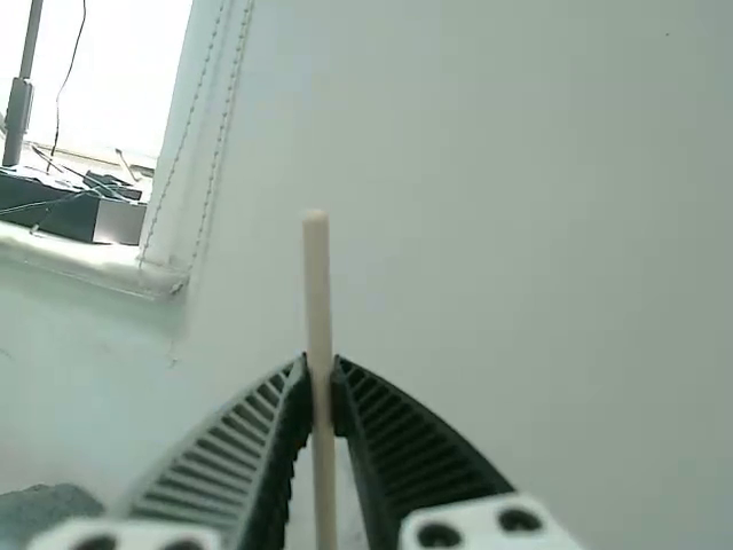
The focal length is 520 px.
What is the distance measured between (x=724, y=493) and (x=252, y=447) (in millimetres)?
489

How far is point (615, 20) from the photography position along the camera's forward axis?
17.51 inches

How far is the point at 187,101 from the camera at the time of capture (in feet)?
1.877

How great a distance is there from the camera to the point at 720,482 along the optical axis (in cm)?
43.2

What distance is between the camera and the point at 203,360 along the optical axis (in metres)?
0.580

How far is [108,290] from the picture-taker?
0.614 m

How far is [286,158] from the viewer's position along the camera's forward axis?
0.540 m

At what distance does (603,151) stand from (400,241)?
0.195m

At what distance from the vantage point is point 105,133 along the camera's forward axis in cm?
78.6

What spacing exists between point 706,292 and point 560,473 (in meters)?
0.200

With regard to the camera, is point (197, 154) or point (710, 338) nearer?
point (710, 338)

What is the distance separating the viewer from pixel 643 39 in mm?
439

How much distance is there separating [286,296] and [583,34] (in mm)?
370

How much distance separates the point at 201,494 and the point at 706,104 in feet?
1.621

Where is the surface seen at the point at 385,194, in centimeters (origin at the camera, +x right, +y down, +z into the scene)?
(2.0, -8.4, 51.0)

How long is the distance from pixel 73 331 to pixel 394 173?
0.437 meters

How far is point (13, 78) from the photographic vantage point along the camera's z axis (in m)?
0.811

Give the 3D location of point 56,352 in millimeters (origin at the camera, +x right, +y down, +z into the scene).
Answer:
(-381, 91, 641)

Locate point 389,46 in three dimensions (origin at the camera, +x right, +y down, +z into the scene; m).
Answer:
(0.024, -0.226, 0.505)
